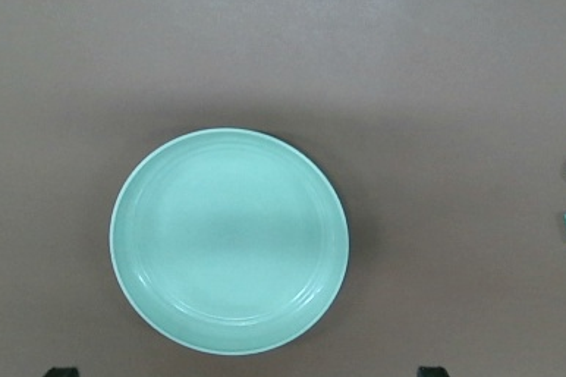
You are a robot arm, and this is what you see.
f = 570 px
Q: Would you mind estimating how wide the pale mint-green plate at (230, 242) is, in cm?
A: 19.8
